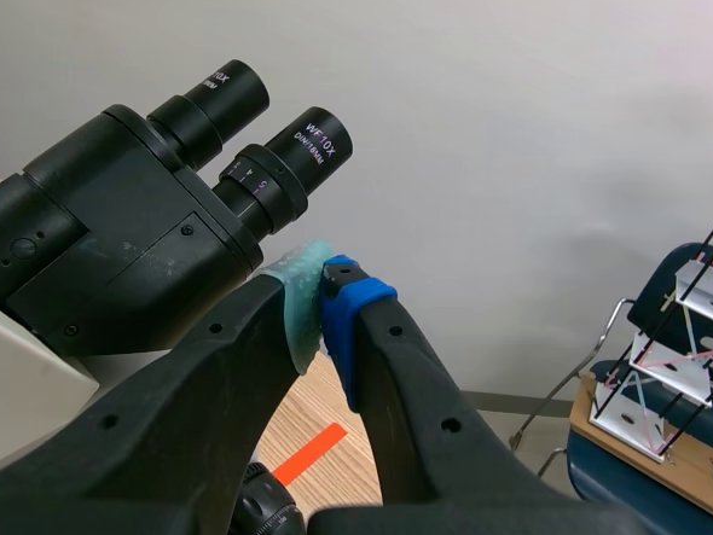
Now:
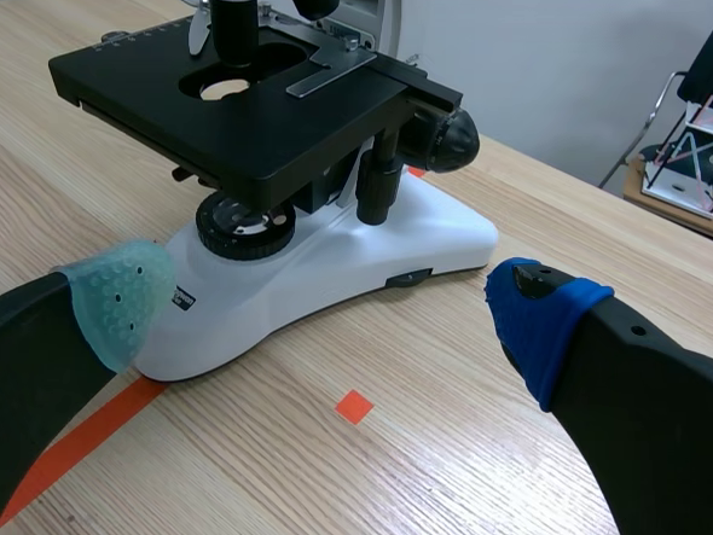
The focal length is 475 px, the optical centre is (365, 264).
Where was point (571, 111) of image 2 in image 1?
[528, 311]
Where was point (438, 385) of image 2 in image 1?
out of view
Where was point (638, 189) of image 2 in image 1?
[586, 417]
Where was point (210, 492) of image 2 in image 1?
out of view
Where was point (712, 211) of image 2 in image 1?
[661, 454]
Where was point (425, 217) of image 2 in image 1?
out of view
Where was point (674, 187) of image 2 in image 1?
[624, 418]
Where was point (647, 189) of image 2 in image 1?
[594, 418]
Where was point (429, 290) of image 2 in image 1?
out of view
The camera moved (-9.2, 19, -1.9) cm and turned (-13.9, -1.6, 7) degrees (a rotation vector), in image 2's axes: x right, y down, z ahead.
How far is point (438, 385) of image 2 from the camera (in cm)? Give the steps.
In image 1: out of view, so can't triangulate
Depth ≈ 34.0 cm
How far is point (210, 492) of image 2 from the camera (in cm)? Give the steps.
In image 1: out of view, so can't triangulate
Depth ≈ 27.3 cm
